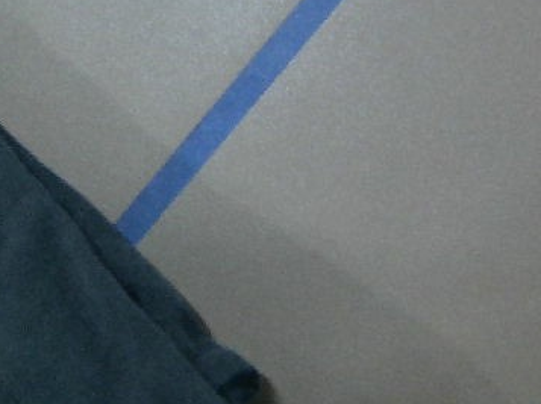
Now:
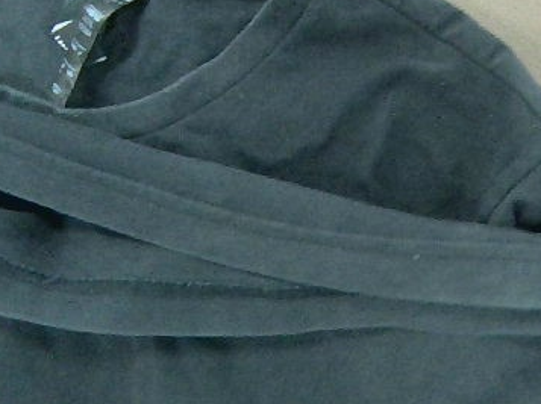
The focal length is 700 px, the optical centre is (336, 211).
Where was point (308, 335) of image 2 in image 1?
out of view
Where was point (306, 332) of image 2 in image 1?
out of view
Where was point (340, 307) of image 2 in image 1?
out of view
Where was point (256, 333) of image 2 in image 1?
out of view
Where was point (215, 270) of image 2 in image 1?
out of view
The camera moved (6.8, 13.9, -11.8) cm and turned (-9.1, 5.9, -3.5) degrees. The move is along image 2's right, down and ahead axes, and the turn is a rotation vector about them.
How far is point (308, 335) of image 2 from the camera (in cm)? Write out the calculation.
Match in image 1: out of view, so can't triangulate
Depth ≈ 27.7 cm
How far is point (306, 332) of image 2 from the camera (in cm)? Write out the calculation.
Match in image 1: out of view, so can't triangulate
Depth ≈ 27.3 cm
